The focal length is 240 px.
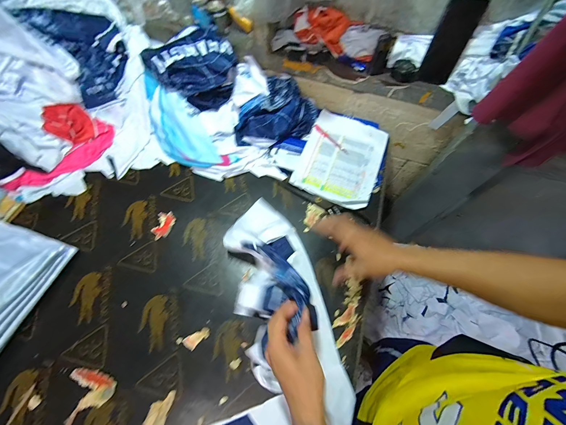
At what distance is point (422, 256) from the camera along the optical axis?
1.355 ft

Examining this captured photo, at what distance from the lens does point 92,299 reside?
533 mm

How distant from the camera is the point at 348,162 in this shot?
683 mm

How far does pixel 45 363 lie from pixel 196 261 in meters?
0.339

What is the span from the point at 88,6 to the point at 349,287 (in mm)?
989

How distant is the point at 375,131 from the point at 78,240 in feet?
2.756

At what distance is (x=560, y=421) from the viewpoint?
0.175m

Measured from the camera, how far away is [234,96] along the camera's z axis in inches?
26.98

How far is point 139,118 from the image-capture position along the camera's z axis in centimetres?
70.8

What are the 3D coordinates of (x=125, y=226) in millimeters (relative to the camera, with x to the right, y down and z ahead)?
(-397, 34, 615)

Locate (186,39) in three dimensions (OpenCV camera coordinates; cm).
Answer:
(-24.6, -44.1, 62.1)

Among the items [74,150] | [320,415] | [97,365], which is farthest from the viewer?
[74,150]

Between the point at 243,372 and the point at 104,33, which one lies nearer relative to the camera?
the point at 243,372

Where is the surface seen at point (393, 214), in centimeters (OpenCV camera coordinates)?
(49.3, 1.0, 108.5)

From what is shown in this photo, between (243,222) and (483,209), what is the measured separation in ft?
2.791

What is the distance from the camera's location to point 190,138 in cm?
66.4

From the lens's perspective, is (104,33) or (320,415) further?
(104,33)

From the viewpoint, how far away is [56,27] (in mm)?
634

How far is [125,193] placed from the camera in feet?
2.142

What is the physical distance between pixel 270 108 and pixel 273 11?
20.8cm

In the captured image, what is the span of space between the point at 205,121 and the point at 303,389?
2.120 ft

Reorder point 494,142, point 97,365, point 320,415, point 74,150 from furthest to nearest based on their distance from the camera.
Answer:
point 74,150 > point 494,142 > point 97,365 > point 320,415

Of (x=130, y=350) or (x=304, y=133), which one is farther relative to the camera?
(x=304, y=133)
